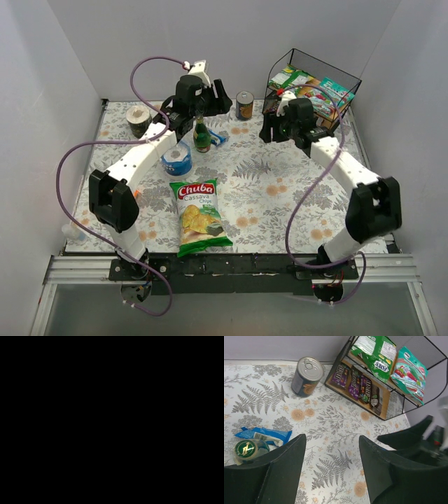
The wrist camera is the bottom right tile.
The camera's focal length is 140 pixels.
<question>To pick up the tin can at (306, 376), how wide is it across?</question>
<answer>~2.7 inches.</answer>
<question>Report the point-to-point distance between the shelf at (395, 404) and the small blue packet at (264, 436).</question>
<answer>~22.4 inches.</answer>
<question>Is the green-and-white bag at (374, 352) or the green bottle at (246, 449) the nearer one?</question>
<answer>The green bottle.</answer>
